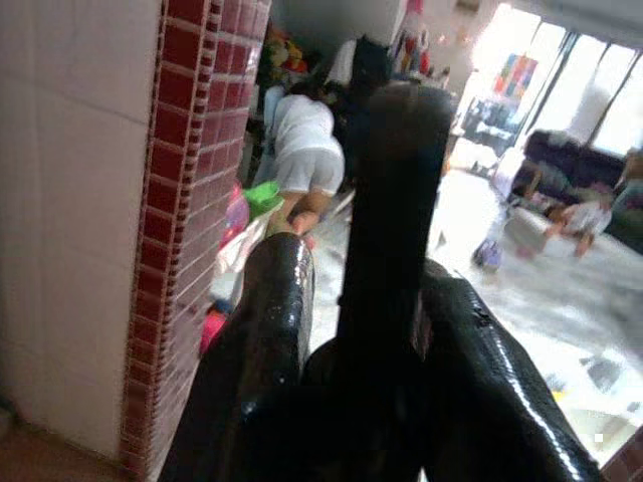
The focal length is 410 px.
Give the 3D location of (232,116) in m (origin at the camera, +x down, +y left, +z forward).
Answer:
(-0.190, 0.141, 0.636)

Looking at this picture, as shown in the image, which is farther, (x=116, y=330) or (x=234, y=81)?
(x=116, y=330)

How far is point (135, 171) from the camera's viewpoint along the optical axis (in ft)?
1.951

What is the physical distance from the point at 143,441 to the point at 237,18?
786 mm

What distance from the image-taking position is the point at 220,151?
635 millimetres

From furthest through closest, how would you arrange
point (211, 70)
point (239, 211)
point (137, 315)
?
point (239, 211) > point (137, 315) > point (211, 70)

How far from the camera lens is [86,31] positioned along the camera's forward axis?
0.539 metres

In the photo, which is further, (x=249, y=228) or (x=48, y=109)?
(x=249, y=228)

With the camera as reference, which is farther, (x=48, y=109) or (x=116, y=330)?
(x=116, y=330)

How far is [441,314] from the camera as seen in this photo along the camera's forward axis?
0.068 meters

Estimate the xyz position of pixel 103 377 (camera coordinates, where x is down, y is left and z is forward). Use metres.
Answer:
(0.265, 0.419, 0.779)

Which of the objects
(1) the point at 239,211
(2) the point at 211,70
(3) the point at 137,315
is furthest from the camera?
(1) the point at 239,211

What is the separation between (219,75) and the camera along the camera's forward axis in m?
0.543

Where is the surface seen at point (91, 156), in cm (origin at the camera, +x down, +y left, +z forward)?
(-12.3, 34.3, 60.7)

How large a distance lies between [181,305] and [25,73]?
41.3 centimetres

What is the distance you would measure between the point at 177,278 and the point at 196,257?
0.061m

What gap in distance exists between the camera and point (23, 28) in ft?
1.843

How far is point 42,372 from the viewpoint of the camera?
2.697 ft

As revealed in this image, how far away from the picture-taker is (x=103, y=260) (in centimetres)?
67.2

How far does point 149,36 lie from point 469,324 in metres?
0.581

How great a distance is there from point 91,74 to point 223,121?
18.2cm

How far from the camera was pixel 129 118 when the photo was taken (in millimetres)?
567

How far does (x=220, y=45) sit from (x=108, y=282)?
1.410 feet
